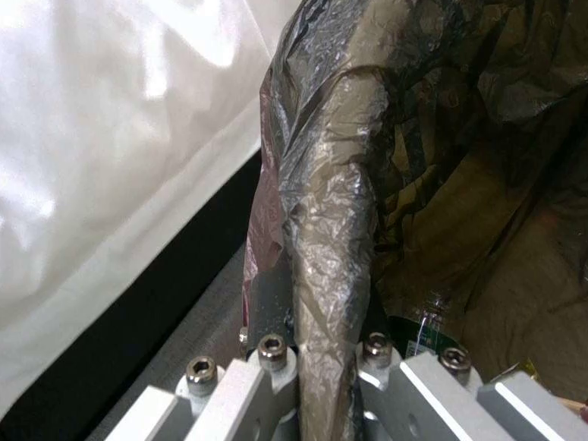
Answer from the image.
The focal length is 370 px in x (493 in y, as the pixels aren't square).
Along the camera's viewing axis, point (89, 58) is twenty centimetres out.
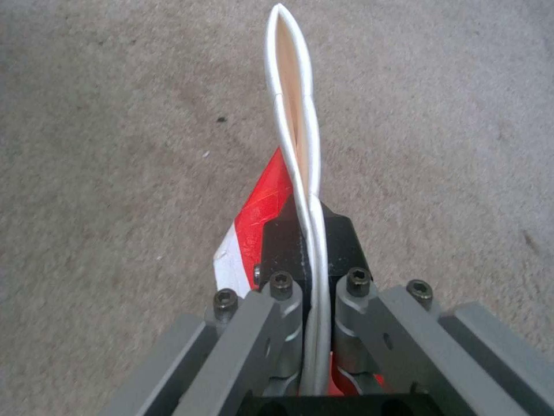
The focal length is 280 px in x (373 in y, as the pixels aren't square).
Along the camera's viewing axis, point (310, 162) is twelve centimetres out.
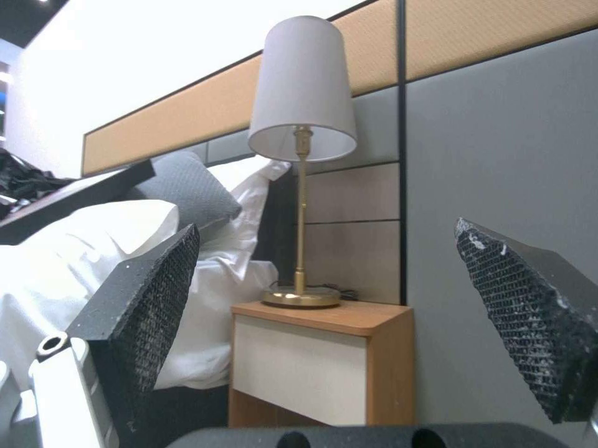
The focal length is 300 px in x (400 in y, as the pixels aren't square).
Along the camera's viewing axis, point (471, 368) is seventy-two centimetres out.
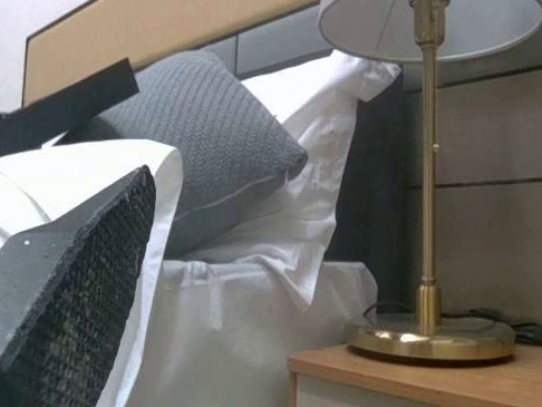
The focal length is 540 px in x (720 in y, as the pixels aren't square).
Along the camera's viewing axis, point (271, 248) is sixty-five centimetres out.
